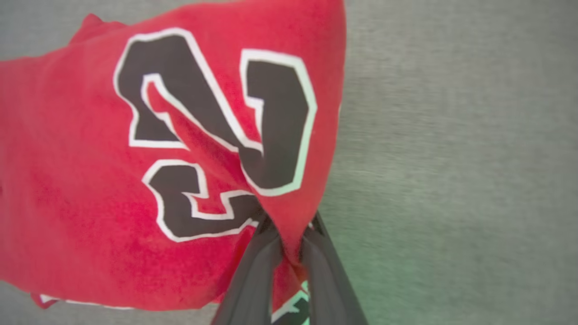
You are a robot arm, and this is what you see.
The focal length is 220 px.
Compute the depth of point <445, 285> in camera coordinates.

about 4.4 in

2 in — is point <533, 83> closer than that to the camera?

no

Give me the range from the camera to point <351, 32>.

about 5.8 in

Is point <374, 247> nearer than 3 in to the camera or not?

no

How long would a straight line from point <393, 266> to point <445, 285> be?

about 1.1 in

